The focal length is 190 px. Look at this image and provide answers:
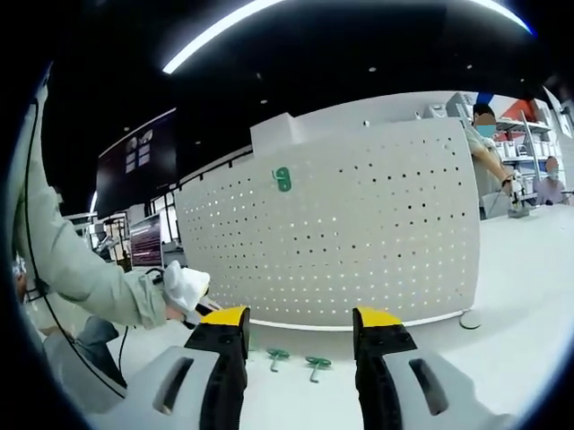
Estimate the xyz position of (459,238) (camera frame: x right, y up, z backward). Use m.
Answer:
(0.278, -0.031, -0.235)

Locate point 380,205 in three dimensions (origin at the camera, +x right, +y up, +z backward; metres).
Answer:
(0.134, 0.024, -0.283)

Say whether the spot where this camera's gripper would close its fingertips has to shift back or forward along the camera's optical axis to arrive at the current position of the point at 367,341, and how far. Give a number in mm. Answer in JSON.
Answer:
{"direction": "back", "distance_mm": 60}

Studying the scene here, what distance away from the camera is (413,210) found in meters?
0.264

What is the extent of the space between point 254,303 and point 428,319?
1.251 ft

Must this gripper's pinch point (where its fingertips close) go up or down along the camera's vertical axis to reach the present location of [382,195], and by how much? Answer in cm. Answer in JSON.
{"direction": "up", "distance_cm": 9.5}

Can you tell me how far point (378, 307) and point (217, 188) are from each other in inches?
16.50

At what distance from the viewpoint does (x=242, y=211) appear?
38.2 centimetres

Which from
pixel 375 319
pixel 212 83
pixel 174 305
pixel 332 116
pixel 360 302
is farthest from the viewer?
pixel 332 116

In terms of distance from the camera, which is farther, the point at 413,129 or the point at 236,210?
the point at 236,210

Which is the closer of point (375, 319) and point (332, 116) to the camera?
point (375, 319)

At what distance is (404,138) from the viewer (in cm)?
25.2

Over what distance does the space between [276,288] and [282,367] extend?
0.547ft

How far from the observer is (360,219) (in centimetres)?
29.9

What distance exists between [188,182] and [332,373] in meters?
5.398

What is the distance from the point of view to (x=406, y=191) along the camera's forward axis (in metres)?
0.264

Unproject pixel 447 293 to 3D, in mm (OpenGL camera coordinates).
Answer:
(278, -135, -250)

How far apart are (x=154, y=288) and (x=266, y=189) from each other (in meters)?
0.276

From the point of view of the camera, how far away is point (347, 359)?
0.245 m

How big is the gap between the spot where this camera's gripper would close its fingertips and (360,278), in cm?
21.3

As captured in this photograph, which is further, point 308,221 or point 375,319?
point 308,221

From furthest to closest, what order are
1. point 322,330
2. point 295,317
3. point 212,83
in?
point 212,83
point 295,317
point 322,330

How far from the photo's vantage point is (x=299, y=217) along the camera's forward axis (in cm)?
33.8

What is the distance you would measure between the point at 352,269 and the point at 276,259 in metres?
0.147

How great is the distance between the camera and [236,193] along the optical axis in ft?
1.255

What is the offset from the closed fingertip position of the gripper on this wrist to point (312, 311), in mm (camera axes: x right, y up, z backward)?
(21, -128, -225)

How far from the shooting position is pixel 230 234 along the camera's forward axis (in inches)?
15.93
